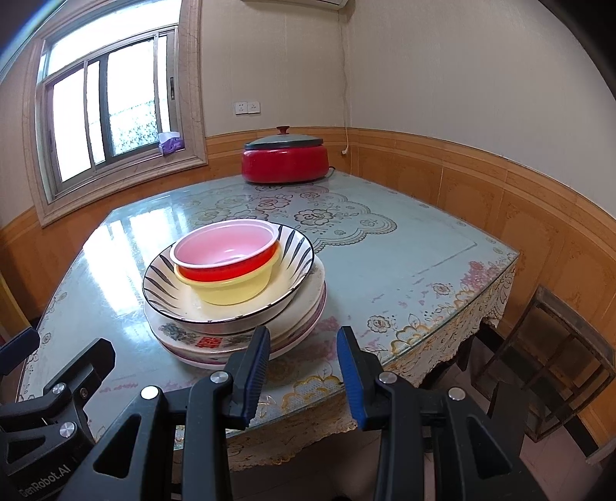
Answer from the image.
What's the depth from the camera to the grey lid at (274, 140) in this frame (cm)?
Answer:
70.2 centimetres
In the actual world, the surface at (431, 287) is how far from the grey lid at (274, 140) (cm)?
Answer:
66.1 centimetres
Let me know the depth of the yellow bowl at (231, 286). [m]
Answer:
0.207 metres
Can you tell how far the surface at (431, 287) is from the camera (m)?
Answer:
0.303 metres
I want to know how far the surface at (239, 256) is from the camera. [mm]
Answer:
283 millimetres
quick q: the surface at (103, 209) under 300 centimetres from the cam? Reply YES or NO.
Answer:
YES
